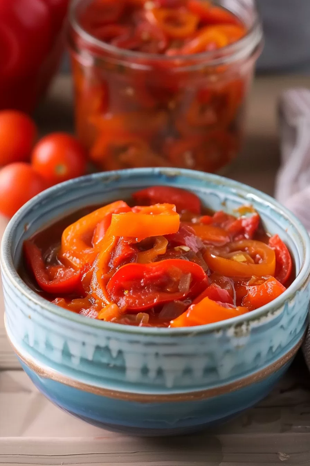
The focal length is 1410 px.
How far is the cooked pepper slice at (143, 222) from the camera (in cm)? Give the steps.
Endpoints: (107, 230), (179, 215)
Actual size ≈ 3.2 cm
Apparent size = √((179 − 107)² + (230 − 215)²) = 74 px
Depth = focal length × actual size ÷ apparent size = 1410 × 3.2 ÷ 74 = 61.0 cm
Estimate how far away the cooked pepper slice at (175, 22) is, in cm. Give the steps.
Endpoints: (148, 20), (199, 19)
Actual size ≈ 2.7 cm
Apparent size = √((199 − 148)² + (20 − 19)²) = 51 px
Depth = focal length × actual size ÷ apparent size = 1410 × 2.7 ÷ 51 = 74.6 cm
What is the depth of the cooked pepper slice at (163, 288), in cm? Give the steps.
Endpoints: (108, 297), (202, 268)
Actual size ≈ 4.2 cm
Apparent size = √((202 − 108)² + (297 − 268)²) = 98 px
Depth = focal length × actual size ÷ apparent size = 1410 × 4.2 ÷ 98 = 60.4 cm
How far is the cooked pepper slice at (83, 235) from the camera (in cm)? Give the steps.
Endpoints: (120, 200), (75, 269)
Actual size ≈ 3.7 cm
Apparent size = √((120 − 75)² + (269 − 200)²) = 82 px
Depth = focal length × actual size ÷ apparent size = 1410 × 3.7 ÷ 82 = 63.6 cm
